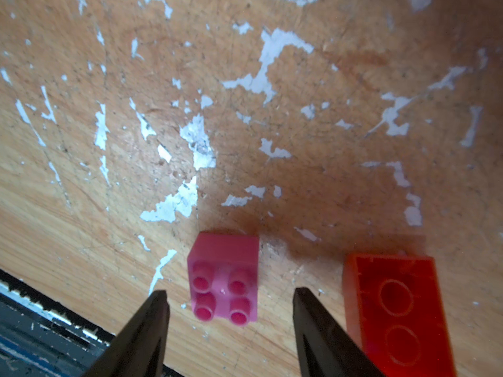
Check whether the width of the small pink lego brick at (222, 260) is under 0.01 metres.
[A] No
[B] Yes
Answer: [A] No
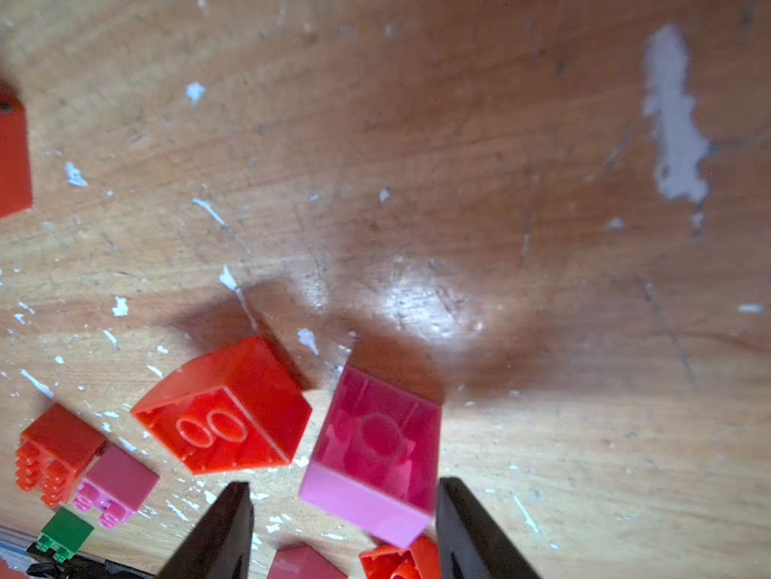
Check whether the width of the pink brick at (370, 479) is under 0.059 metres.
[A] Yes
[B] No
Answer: [A] Yes
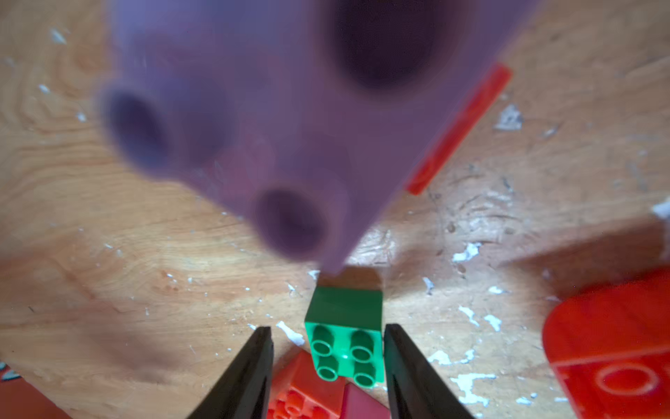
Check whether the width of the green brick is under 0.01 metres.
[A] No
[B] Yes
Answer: [A] No
